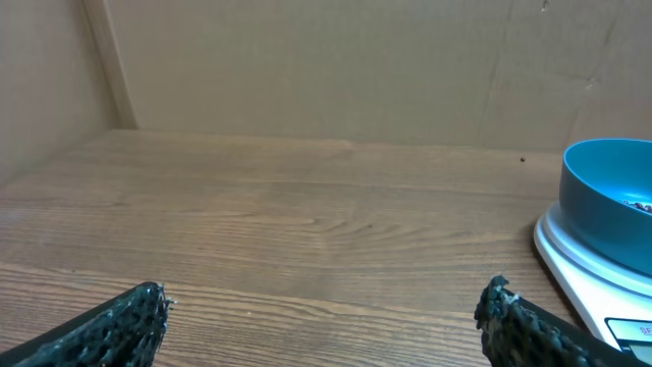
Does the white scale @ (607, 291) lie left or right of the jaws?
Right
How far do the arm's fingertips sit from the bright blue bowl @ (607, 163)?
Around 40.9 centimetres
How far should I advance the hand so its fingertips are level with the white scale @ (607, 291)?
Around 14.1 centimetres
